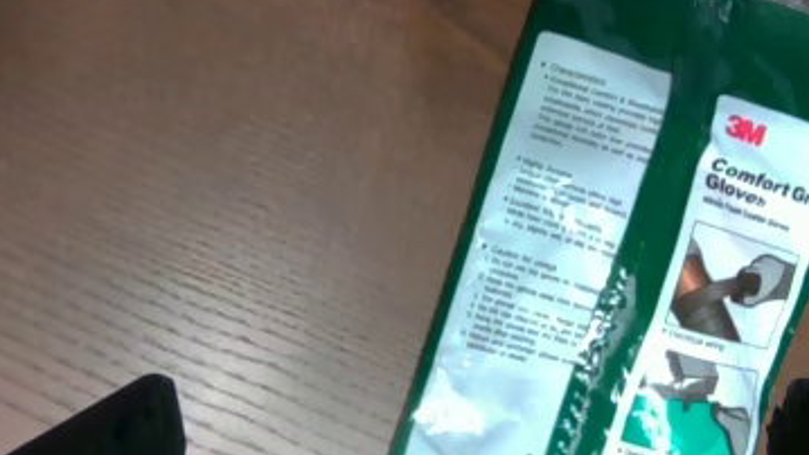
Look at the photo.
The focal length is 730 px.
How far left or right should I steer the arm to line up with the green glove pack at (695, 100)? Right: 3.2 in.
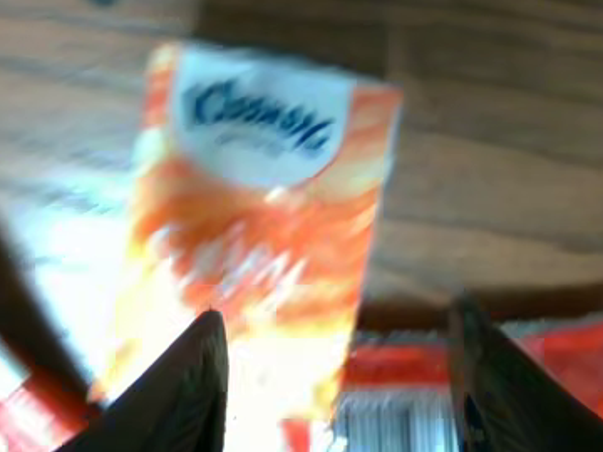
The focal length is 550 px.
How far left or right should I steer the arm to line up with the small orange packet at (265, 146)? Left: 0.5 in.
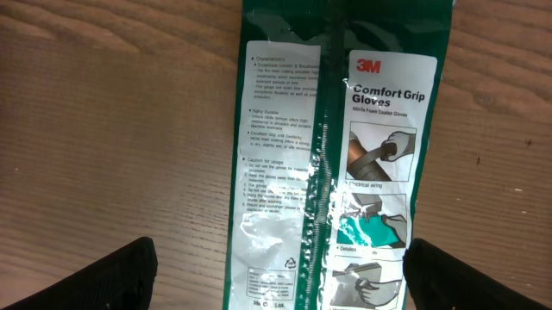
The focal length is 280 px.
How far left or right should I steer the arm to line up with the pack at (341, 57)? Right: 1.6 in.
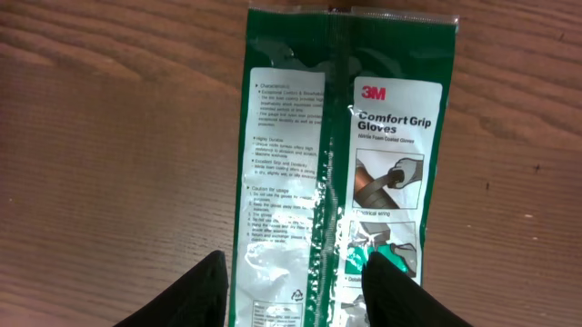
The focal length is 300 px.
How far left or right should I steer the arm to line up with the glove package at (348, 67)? Right: 1.4 in.
